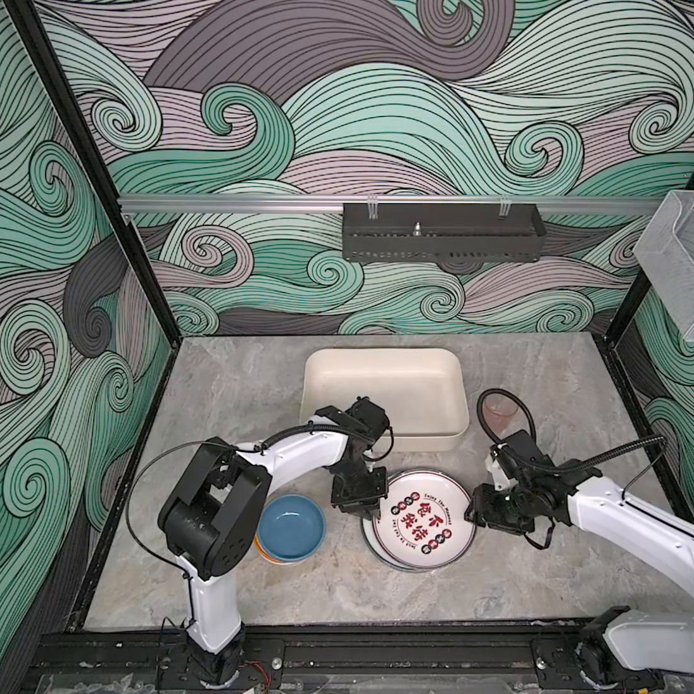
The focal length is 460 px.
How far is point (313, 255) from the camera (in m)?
1.11
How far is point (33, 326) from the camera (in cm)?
77.2
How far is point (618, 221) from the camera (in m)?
1.04
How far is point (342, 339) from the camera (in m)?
1.25
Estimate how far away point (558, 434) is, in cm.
105.2
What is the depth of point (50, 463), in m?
0.81
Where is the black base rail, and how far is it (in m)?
(73, 656), 0.762 m
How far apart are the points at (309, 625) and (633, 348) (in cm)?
102.8
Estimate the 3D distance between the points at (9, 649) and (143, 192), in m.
0.85
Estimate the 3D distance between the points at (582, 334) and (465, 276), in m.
0.39
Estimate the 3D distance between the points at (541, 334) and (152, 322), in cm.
104.0
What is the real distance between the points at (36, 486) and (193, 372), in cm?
45.3
